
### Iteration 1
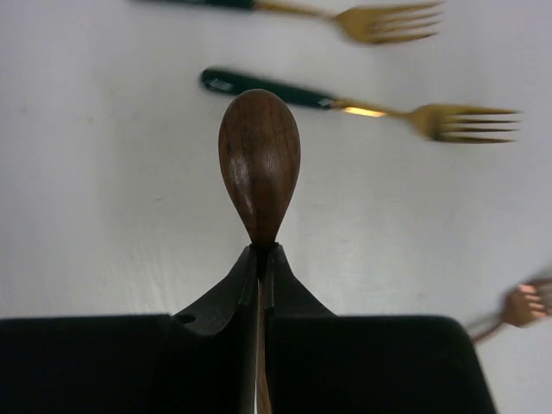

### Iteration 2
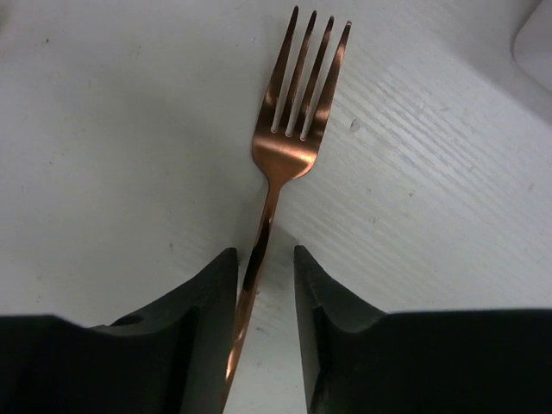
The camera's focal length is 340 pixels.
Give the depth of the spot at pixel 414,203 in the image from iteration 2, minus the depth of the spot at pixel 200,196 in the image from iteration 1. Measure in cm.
-7.6 cm

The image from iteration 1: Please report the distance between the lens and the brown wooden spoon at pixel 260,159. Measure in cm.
approximately 12.3 cm

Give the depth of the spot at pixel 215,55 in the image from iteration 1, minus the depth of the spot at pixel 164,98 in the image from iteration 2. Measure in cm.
8.6 cm

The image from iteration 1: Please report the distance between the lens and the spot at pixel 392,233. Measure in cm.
approximately 22.4 cm

